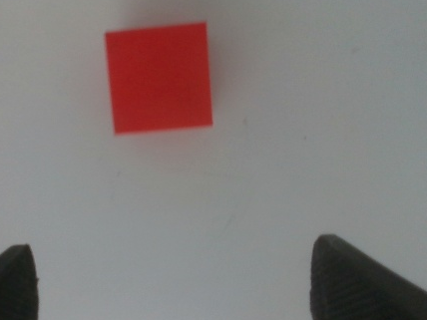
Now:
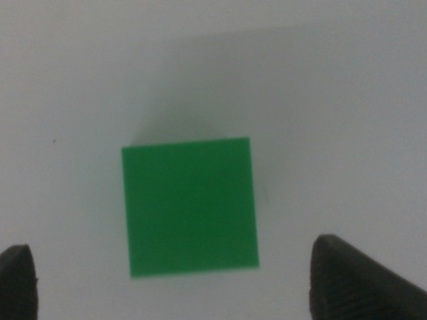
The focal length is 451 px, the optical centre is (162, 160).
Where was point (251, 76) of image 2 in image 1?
out of view
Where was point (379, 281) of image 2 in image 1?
on the gripper
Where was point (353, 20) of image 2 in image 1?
out of view
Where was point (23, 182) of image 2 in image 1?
out of view
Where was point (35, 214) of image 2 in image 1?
out of view
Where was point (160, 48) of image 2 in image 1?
out of view
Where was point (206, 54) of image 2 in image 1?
out of view
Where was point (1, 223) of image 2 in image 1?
out of view
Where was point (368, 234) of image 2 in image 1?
out of view
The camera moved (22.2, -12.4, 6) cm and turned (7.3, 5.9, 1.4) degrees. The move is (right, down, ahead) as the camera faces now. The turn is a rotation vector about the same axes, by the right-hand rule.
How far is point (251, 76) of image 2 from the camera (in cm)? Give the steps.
In image 1: out of view, so can't triangulate
Estimated depth ~ 22.3 cm
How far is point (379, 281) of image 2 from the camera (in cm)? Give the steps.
In image 1: it moves with the camera, so can't triangulate
Estimated depth ~ 9.1 cm
